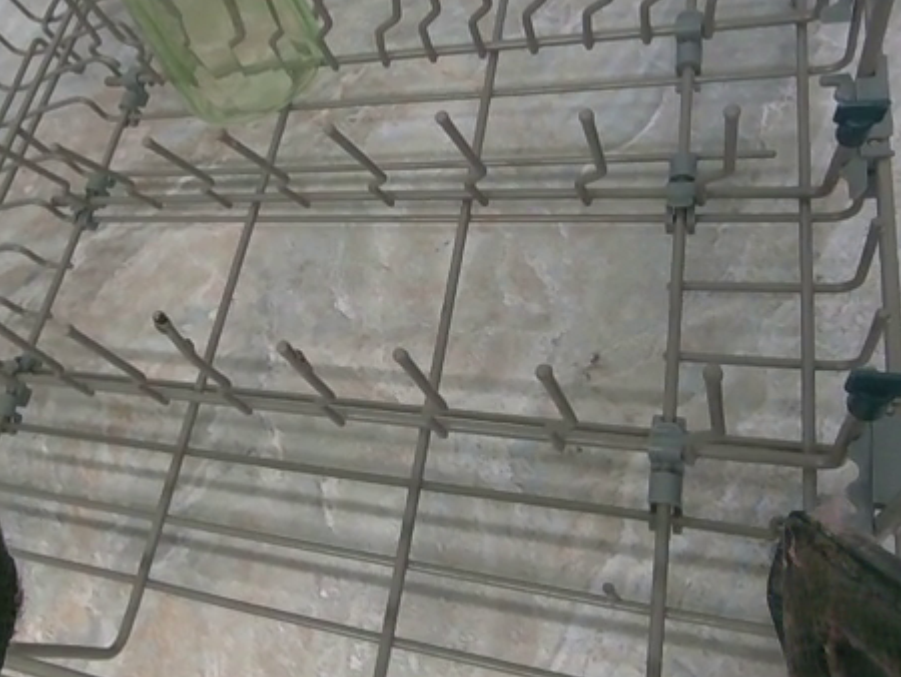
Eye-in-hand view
Suppose the image is mirrored so that its left and right trade places. Is the rack at (667, 451) then on the left or right side?
=> left
Would the part of the rack at (667, 451) survive a crop that discards the left half of the image?
=> yes
